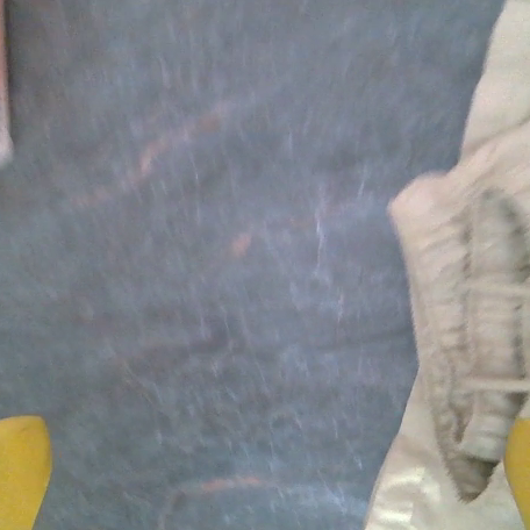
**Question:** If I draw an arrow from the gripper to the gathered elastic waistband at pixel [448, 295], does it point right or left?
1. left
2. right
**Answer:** 2

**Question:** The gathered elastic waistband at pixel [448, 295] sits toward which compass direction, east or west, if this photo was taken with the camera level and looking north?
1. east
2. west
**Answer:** 1

